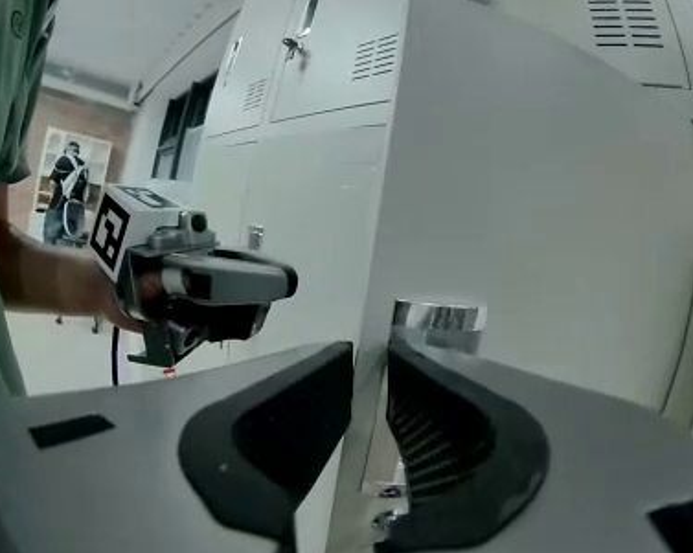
[request] How far does the surface at 361,153 lie from the point of view of this shot in millimeters? Digits only.
[reply] 300
[request] i need the depth for the surface at 157,105
I need it in millimeters. Digits only.
[reply] 2937
[request] How far does the surface at 250,331 sit from the surface at 361,153 in millimeters? Digits only.
[reply] 225
[request] Depth ordering question: the surface at 142,89 in front of the surface at 480,261 relative to the camera? True or false?
[reply] False
[request] How far off is the surface at 350,316 from whoever took this picture in millimeters? Digits only.
[reply] 325
[request] Which is nearer in depth, the surface at 250,331 or the surface at 124,94?
[reply] surface at 250,331
